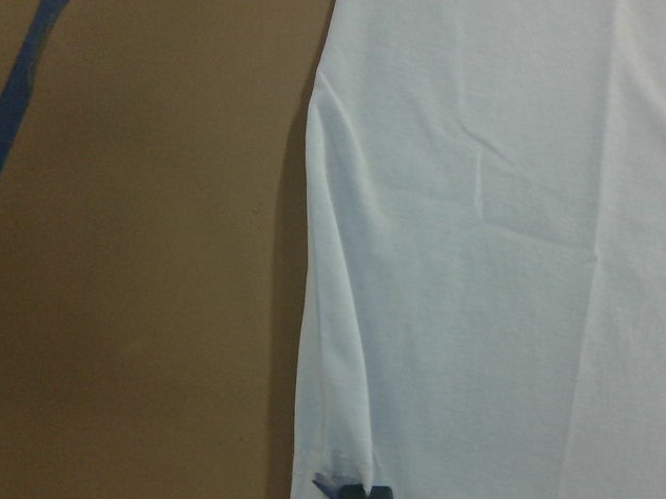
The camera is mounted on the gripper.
For this image, is pixel [296, 380] less than 0.099 metres away from the camera? Write 1 for yes and 0 for no.
=> 0
For this image, is pixel [118, 242] less than 0.3 metres away from the camera? Write 1 for yes and 0 for no.
=> 1
For this image, is pixel [232, 404] less than 0.43 metres away from the camera? Write 1 for yes and 0 for no.
=> 1
For this image, is pixel [65, 480] less than 0.069 metres away from the camera? Write 1 for yes and 0 for no.
=> 0
